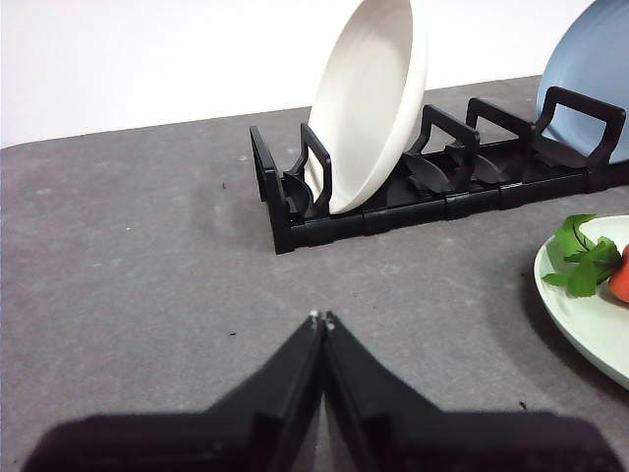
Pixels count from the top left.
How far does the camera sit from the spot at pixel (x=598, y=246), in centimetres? 30.1 centimetres
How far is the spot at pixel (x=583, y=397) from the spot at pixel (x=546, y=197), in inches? 9.2 inches
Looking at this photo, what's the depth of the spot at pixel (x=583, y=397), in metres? 0.246 metres
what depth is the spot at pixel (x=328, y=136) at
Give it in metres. 0.451 metres
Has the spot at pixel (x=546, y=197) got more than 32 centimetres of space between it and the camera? Yes
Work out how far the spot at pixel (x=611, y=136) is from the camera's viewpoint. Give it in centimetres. 42.3 centimetres
